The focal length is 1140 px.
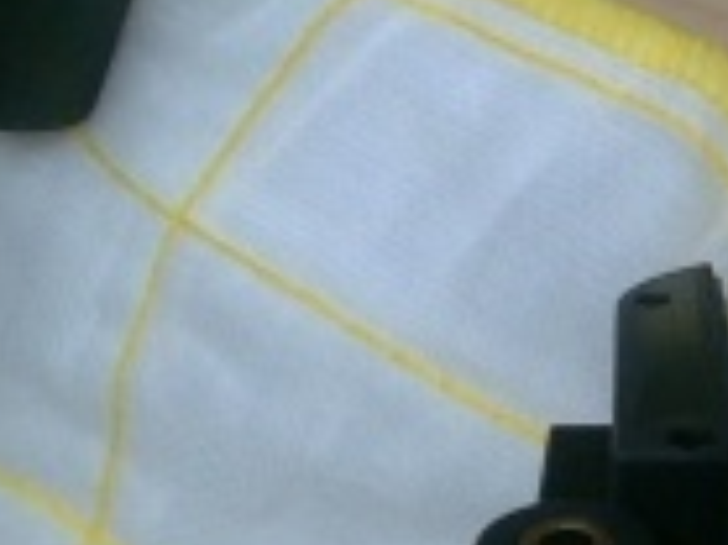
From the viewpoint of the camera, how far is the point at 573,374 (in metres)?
0.098

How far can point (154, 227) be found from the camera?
0.424 ft

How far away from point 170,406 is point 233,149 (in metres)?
0.028

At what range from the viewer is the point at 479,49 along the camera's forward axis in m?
0.120

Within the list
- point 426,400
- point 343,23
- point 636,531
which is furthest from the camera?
point 343,23

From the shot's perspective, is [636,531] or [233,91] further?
[233,91]

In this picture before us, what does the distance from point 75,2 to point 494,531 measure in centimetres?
8.1

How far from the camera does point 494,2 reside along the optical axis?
12.3 centimetres

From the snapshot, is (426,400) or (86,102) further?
(86,102)

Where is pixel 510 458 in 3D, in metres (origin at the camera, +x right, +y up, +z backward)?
(0.013, -0.016, -0.099)

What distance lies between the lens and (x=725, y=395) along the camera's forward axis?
75 mm

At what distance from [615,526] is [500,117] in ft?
0.181

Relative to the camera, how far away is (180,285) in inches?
4.97

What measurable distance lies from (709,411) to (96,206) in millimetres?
81

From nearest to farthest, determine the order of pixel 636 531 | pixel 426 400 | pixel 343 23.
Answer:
pixel 636 531, pixel 426 400, pixel 343 23

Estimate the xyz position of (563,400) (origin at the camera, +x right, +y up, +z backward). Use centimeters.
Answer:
(1.7, -1.1, -9.8)

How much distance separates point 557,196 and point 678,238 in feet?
0.041

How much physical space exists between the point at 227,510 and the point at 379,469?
24 mm

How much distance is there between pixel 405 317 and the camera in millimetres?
108

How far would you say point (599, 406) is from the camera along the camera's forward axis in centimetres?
9.6

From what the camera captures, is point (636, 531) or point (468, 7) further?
point (468, 7)

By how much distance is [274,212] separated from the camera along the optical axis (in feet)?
0.397

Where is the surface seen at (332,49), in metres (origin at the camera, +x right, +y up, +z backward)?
(-0.003, 0.024, -0.127)
